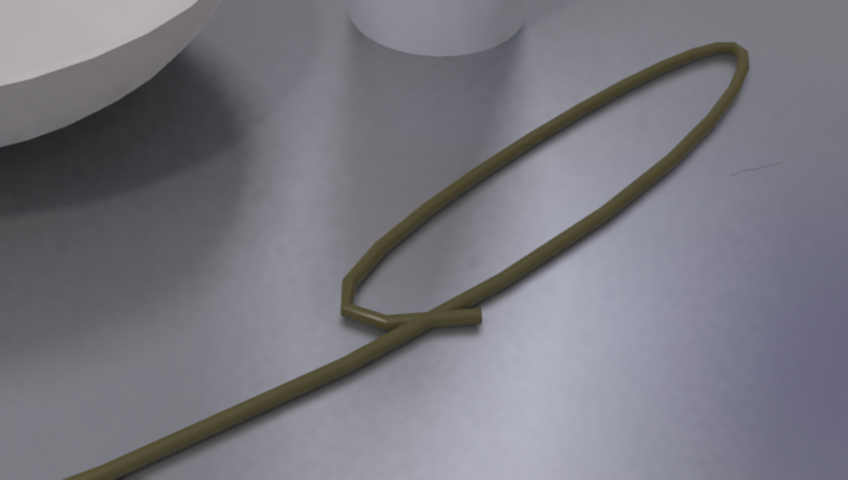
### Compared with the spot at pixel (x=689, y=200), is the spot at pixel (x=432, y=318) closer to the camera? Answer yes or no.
Yes

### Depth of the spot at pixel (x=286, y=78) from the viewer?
0.336 m

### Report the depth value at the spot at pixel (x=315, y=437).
0.234 m

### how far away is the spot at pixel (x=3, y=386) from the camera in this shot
0.242 m

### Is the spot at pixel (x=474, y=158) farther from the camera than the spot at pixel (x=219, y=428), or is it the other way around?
The spot at pixel (x=474, y=158)

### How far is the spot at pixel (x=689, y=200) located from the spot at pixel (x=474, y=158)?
0.061 m

